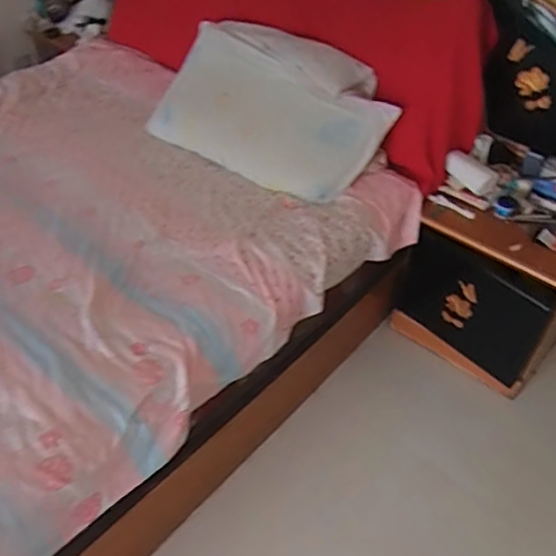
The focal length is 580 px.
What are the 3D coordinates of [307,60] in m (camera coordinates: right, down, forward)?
(0.078, -0.575, 1.545)

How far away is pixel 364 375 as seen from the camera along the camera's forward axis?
1.726 metres

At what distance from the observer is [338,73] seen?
1.535 meters

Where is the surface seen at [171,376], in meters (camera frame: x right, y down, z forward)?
(-0.211, 0.196, 1.167)

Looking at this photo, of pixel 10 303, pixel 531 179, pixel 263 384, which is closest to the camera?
pixel 10 303

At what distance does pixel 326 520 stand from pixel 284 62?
127.4 cm

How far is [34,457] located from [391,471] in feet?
3.342

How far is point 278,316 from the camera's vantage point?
4.312 feet

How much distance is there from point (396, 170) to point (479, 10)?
442 mm

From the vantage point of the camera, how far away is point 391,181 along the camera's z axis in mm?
1571

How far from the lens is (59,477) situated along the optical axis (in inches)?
39.99

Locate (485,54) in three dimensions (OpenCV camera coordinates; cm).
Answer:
(54.4, -58.8, 153.6)

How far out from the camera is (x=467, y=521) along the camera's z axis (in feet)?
5.395

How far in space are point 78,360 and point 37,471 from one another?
238 millimetres

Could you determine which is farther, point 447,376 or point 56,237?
point 447,376

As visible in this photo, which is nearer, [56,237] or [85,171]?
[56,237]

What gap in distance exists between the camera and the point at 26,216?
4.854 feet

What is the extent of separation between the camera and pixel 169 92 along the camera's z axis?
71.15 inches

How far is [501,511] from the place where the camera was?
5.401 ft

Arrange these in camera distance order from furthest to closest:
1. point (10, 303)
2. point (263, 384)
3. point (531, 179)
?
point (531, 179), point (263, 384), point (10, 303)

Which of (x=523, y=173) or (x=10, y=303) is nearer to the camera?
(x=10, y=303)

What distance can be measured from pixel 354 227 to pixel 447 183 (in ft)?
1.081

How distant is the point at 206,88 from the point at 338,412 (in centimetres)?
101.5
